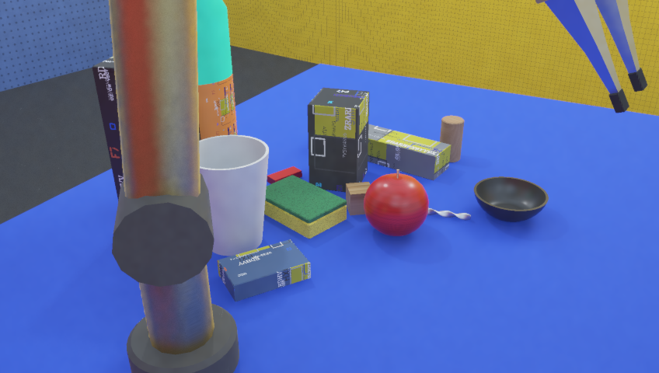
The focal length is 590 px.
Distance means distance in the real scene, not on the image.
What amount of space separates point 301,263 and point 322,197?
0.127 meters

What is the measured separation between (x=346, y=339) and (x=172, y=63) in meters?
0.294

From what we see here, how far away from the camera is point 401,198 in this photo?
0.646 metres

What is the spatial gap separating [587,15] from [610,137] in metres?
0.557

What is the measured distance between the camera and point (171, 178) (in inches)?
15.79

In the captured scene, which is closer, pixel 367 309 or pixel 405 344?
pixel 405 344

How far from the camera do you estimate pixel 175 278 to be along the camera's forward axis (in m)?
0.424

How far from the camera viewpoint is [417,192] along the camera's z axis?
655 millimetres

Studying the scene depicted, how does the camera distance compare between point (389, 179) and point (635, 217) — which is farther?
point (635, 217)

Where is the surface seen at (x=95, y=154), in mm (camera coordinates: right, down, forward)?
(-1025, -141, 2597)

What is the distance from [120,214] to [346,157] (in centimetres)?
38.9

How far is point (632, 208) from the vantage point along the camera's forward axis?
73.9 centimetres

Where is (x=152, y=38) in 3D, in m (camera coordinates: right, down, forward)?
(-0.106, -0.089, 0.357)

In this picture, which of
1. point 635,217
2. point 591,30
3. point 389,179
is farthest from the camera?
point 635,217

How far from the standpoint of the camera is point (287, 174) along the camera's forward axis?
80.6 cm

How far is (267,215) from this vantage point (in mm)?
724

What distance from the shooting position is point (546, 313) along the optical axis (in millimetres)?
565
